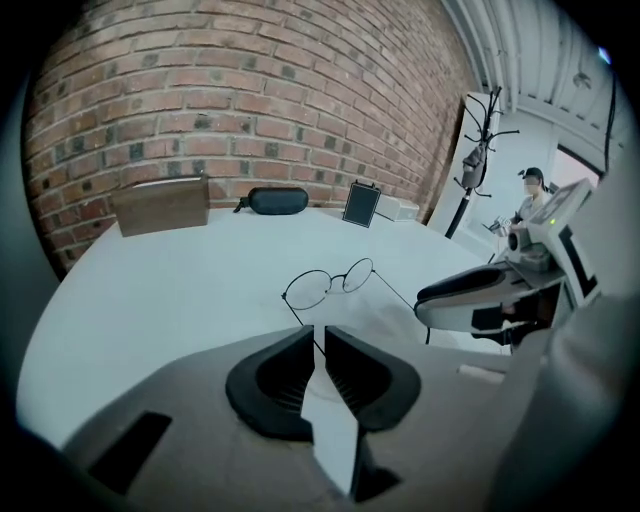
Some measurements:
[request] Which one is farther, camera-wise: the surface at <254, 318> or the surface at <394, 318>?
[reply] the surface at <394, 318>
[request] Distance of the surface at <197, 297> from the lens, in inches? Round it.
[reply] 6 inches
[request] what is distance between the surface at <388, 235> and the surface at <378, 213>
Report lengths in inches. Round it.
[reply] 10 inches
